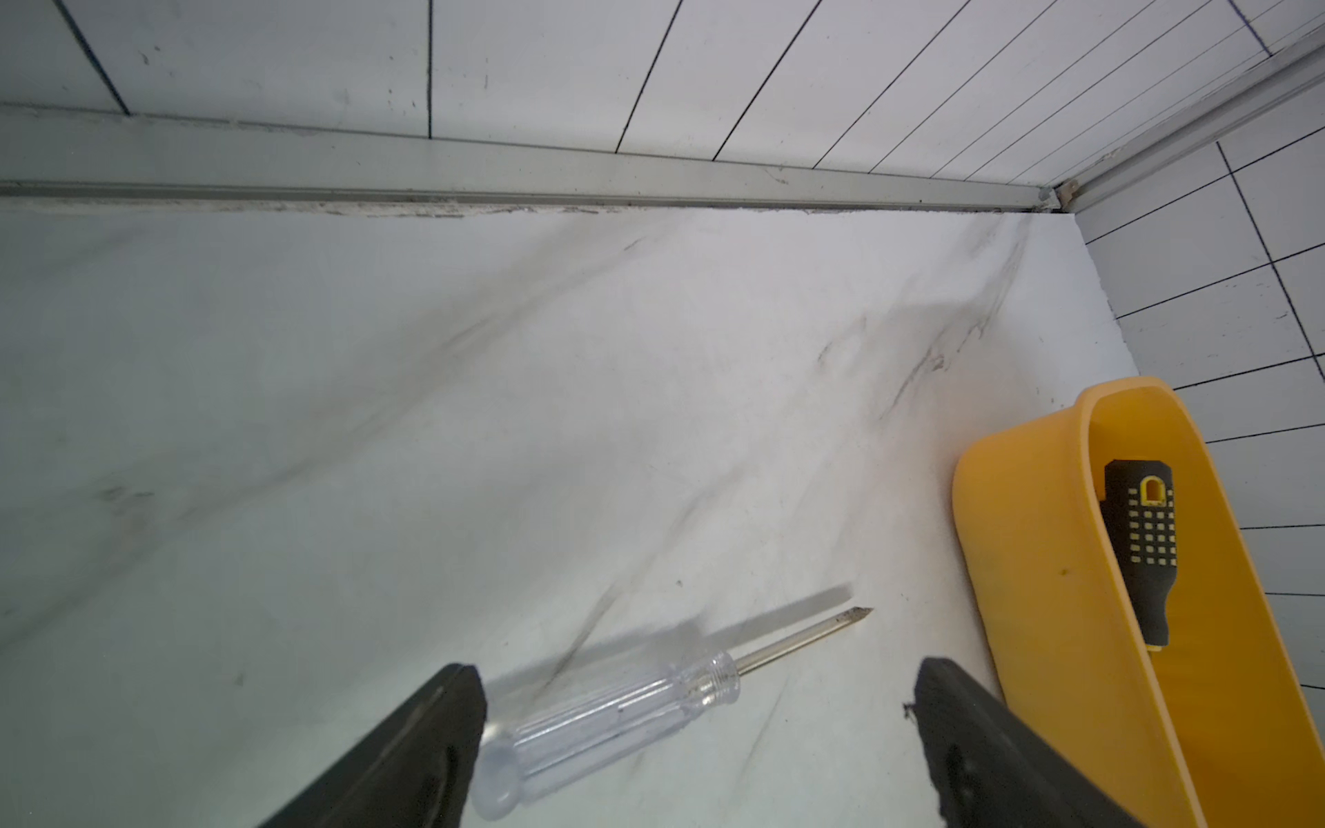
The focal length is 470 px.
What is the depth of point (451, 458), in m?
0.133
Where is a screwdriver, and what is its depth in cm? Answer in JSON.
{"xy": [554, 748], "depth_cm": 12.6}
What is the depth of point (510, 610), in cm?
13.0
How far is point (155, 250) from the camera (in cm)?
11.4
